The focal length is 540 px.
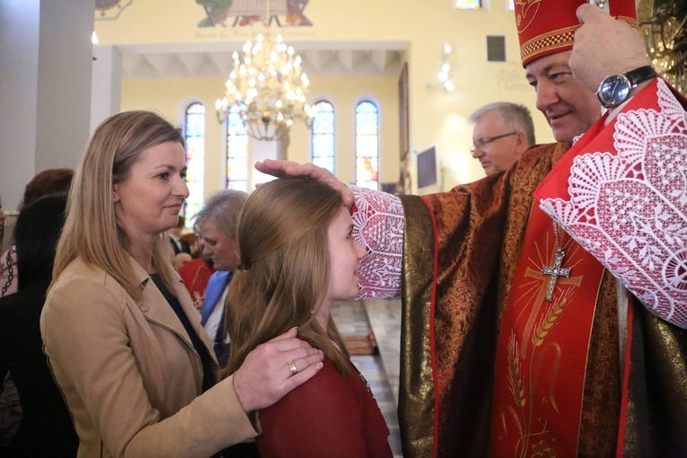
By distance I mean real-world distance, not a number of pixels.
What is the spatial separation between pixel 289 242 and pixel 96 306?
0.52 m

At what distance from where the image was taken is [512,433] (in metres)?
1.33

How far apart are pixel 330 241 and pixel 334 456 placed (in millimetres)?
478

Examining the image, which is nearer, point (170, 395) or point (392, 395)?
point (170, 395)

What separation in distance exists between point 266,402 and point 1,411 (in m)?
1.40

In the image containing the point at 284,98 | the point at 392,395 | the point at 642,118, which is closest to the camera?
the point at 642,118

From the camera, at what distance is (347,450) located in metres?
1.04

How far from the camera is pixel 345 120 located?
16.2 m

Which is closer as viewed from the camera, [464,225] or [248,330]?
[248,330]

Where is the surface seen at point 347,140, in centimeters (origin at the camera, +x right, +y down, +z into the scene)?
(11, -265, 1614)

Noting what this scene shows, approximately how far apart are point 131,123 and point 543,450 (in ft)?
4.78

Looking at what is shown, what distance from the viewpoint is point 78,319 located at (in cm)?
130

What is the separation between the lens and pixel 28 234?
5.94 feet

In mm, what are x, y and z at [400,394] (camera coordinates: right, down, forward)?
(144, 423, 1374)

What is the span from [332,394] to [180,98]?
55.0ft

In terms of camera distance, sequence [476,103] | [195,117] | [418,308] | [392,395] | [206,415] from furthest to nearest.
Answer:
[195,117], [476,103], [392,395], [418,308], [206,415]

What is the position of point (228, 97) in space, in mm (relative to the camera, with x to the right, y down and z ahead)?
(-1964, -2248, 9195)

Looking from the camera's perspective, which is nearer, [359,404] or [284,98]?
[359,404]

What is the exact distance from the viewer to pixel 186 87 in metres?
16.5

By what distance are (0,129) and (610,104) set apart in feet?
10.9

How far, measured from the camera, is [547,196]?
1057mm

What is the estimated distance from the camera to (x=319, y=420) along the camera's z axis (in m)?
1.06

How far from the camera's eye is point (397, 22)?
38.9 feet
